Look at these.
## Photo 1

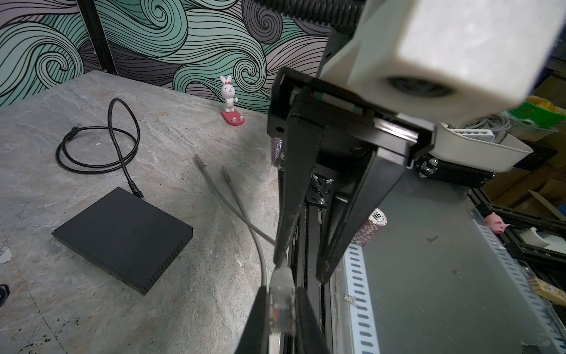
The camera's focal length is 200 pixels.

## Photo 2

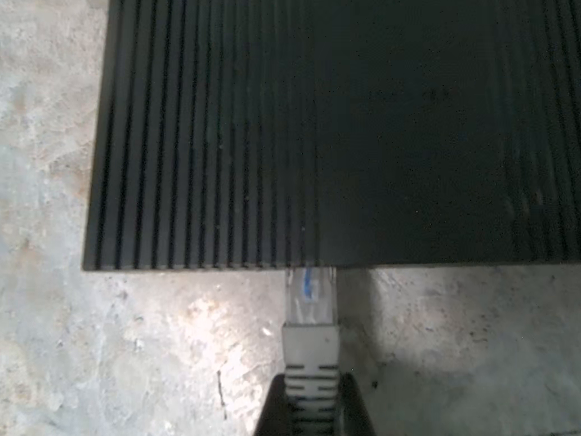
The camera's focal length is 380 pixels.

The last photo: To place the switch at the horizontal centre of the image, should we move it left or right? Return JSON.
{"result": "left"}
